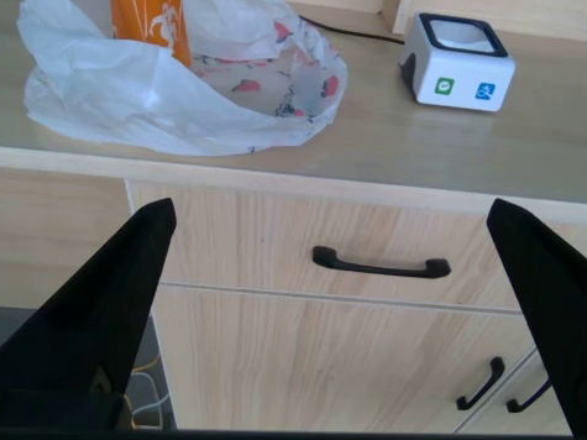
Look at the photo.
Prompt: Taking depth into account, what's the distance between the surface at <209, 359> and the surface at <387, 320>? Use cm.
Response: 22.8

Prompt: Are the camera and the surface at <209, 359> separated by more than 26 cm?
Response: Yes

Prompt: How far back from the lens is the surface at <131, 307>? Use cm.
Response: 9.5

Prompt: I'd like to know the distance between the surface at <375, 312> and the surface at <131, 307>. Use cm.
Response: 37.1

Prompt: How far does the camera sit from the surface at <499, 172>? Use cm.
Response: 35.8

